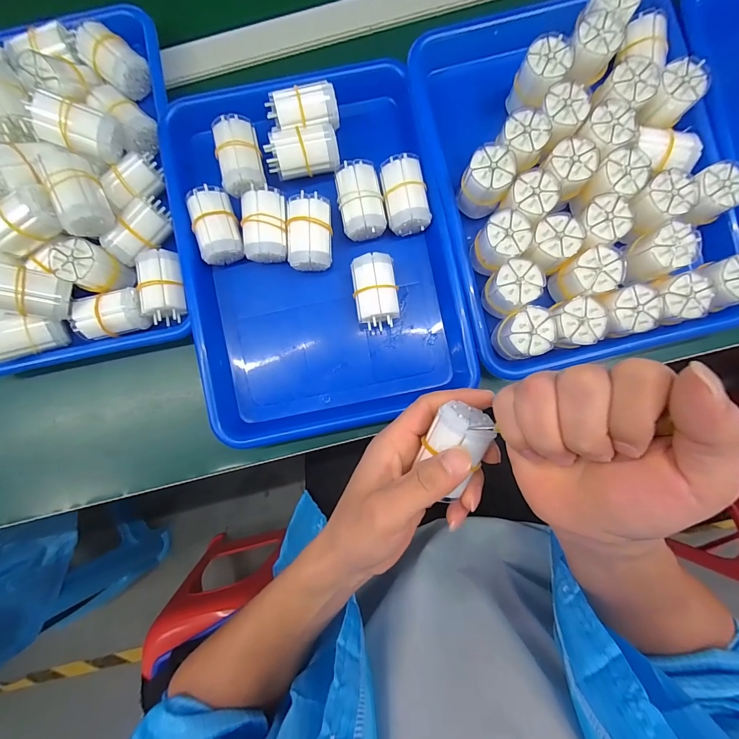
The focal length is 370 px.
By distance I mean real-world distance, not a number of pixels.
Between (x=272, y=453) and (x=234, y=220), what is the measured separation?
0.729 feet

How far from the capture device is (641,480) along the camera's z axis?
17.3 centimetres

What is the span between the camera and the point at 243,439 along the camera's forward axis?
1.123ft

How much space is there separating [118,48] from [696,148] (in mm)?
532

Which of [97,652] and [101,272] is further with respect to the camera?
[97,652]

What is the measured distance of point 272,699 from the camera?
0.301 meters

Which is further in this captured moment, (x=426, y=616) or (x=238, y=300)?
(x=238, y=300)

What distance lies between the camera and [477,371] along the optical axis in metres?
0.331

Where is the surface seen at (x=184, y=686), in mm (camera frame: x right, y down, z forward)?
(-150, 257, 301)

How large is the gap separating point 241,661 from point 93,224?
14.83 inches

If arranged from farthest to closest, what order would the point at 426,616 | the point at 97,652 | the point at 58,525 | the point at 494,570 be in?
1. the point at 97,652
2. the point at 58,525
3. the point at 494,570
4. the point at 426,616

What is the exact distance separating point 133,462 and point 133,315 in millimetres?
142

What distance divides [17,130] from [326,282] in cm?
28.8

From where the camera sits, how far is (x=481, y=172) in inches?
11.95

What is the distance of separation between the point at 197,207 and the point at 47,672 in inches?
62.06

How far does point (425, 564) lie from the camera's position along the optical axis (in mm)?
360

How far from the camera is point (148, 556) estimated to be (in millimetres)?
1045

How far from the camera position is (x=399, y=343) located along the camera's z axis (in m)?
0.357

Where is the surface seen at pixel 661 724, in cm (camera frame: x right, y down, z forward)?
(14.4, 17.5, 18.1)

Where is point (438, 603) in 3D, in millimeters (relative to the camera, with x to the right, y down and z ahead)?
(59, 201, 317)

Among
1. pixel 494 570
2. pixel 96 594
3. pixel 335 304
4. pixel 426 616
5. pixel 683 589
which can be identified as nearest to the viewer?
pixel 683 589

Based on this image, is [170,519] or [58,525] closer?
[58,525]

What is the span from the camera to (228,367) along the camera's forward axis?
359mm
